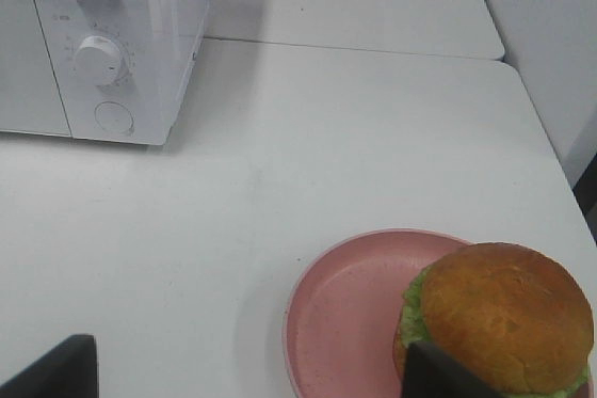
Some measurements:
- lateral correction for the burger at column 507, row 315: Right 0.143 m
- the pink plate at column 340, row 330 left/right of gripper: Right
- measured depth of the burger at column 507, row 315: 0.299 m
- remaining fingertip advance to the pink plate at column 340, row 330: 0.237 m
